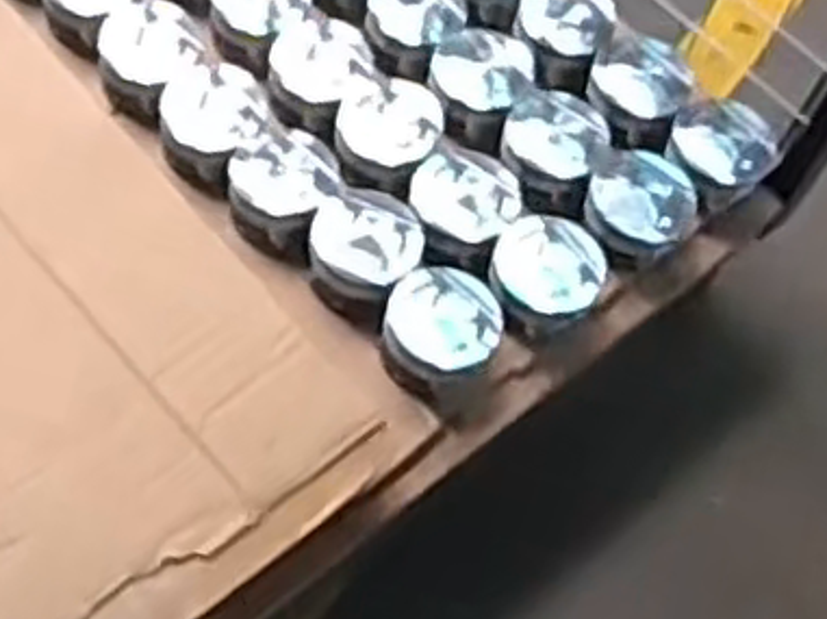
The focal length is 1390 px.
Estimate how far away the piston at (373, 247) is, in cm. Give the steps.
Endpoints: (399, 201), (321, 298)
Physical size: about 9.5 cm
Size in pixels = sqrt((399 - 321)^2 + (298 - 201)^2) = 124 px
Distance = focal length * physical size / size in pixels = 1390 * 9.5 / 124 = 106.5 cm
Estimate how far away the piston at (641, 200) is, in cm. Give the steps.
Endpoints: (641, 150), (641, 266)
Physical size: about 9.3 cm
Size in pixels = 266 - 150 = 116 px
Distance = focal length * physical size / size in pixels = 1390 * 9.3 / 116 = 111.4 cm
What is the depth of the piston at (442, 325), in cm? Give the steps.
Endpoints: (442, 265), (442, 400)
Physical size: about 10.1 cm
Size in pixels = 400 - 265 = 135 px
Distance = focal length * physical size / size in pixels = 1390 * 10.1 / 135 = 104.0 cm
